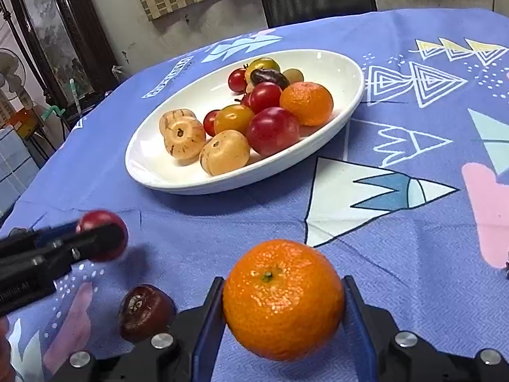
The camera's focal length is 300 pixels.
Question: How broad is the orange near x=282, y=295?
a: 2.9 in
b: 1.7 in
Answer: b

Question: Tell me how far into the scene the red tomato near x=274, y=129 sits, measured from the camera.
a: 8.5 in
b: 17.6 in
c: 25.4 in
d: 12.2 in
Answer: a

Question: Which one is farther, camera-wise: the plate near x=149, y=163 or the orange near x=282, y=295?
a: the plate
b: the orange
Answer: a

